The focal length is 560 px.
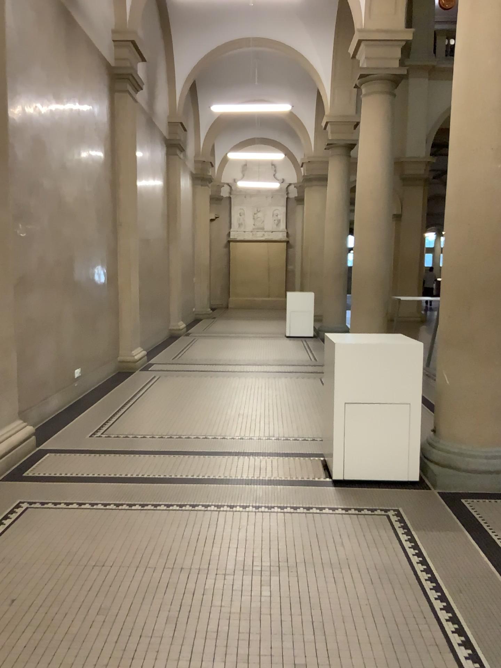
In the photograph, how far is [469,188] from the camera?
12.3 feet

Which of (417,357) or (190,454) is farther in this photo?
(190,454)

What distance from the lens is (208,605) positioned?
2.46m

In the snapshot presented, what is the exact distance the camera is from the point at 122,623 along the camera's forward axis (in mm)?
2344

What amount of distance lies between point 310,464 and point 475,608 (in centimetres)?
188

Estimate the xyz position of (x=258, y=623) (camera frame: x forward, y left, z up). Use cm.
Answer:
(235, -3, -123)

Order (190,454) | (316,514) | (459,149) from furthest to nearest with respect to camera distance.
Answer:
(190,454), (459,149), (316,514)

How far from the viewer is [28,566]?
278 centimetres

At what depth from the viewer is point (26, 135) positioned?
4.56 metres

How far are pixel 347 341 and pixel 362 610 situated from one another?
6.02 feet

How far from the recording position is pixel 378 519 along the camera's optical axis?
332cm

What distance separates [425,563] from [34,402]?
3.37 metres

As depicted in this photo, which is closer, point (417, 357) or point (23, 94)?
point (417, 357)

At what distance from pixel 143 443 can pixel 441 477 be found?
2.37m

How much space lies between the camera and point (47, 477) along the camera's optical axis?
392 centimetres

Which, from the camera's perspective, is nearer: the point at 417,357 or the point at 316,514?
the point at 316,514

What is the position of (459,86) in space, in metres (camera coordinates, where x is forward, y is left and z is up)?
(3.73, -1.39, 1.64)

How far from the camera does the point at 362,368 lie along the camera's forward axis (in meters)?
3.84

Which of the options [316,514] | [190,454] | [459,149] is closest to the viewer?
[316,514]

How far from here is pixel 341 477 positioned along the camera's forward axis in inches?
155

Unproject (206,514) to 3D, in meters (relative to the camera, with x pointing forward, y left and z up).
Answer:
(3.38, 0.27, -1.10)

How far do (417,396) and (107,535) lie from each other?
219 cm

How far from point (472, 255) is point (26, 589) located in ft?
10.8
